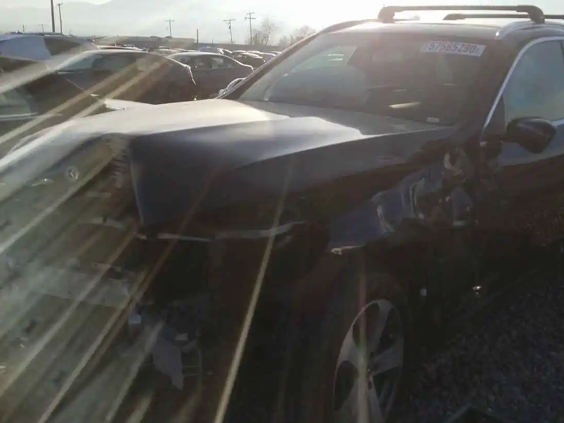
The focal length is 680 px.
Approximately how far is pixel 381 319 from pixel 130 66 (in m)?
11.4

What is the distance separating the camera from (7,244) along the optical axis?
281 centimetres

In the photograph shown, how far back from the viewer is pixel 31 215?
9.09ft

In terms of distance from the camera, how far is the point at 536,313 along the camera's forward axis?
4.55 m

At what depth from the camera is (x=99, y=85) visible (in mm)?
11716

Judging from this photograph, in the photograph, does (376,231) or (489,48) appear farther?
(489,48)

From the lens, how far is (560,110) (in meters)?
4.00

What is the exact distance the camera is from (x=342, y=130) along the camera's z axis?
119 inches

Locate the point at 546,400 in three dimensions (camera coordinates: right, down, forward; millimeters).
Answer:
(1371, 982, 3453)

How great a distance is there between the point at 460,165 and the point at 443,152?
130mm

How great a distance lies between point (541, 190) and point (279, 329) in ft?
6.55

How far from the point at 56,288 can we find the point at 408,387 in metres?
1.58

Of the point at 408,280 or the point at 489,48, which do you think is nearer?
the point at 408,280

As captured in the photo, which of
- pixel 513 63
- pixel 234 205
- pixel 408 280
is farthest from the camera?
pixel 513 63

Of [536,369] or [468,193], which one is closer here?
[468,193]

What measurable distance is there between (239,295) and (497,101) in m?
1.78

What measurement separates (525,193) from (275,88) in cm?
162

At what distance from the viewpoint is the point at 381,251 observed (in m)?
2.72

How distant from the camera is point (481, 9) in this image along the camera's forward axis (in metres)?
4.42

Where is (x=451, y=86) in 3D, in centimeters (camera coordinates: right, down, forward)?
(89, -65, 350)

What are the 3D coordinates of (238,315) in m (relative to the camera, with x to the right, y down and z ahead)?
(-0.15, 0.37, 2.40)

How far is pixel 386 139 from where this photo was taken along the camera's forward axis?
116 inches

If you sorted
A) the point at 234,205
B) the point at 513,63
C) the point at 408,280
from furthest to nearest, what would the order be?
the point at 513,63 → the point at 408,280 → the point at 234,205
